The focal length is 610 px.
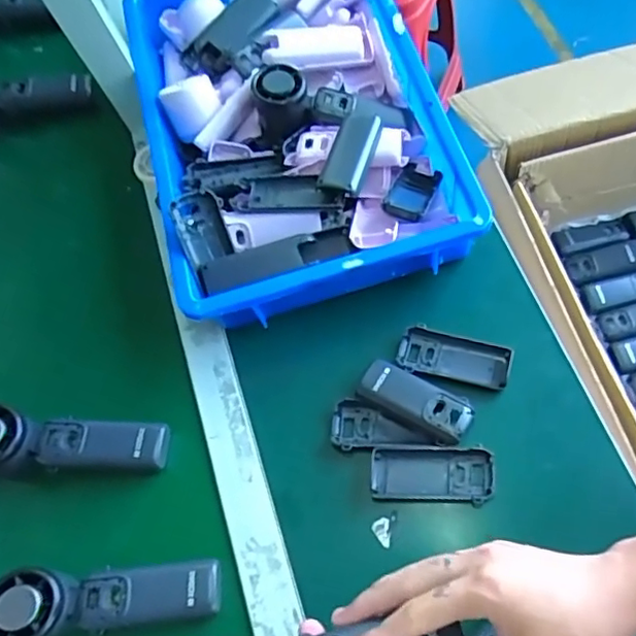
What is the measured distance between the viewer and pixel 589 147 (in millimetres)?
671

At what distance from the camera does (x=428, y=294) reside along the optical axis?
61.5 cm

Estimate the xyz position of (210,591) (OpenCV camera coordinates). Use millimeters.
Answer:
(-81, 217, 512)

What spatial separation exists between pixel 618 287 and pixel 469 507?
1.318ft

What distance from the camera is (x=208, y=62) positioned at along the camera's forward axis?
705mm

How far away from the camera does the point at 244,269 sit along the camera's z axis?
0.586 metres

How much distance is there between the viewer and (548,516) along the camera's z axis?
0.492 meters

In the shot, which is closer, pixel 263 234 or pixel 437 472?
pixel 437 472

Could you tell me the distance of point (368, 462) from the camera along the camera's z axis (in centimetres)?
54.5

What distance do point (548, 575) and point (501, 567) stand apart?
2.7 cm

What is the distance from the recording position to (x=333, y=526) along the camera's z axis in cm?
52.7

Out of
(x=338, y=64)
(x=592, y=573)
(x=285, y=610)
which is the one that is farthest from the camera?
(x=338, y=64)

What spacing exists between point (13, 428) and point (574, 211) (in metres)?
0.671

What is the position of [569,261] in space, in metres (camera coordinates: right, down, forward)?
(0.337, -0.076, 0.770)

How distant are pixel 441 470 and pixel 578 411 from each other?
139mm

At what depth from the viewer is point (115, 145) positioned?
745mm

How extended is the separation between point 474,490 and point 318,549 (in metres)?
0.141

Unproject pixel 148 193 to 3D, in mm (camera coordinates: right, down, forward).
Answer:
(-179, -137, 710)

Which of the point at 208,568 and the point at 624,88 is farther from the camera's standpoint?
the point at 624,88

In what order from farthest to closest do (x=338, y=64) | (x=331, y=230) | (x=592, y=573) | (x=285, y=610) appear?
(x=338, y=64)
(x=331, y=230)
(x=285, y=610)
(x=592, y=573)

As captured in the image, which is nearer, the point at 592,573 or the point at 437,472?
the point at 592,573

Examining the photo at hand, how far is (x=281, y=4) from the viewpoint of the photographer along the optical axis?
0.698 metres

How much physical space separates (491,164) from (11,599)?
594 mm
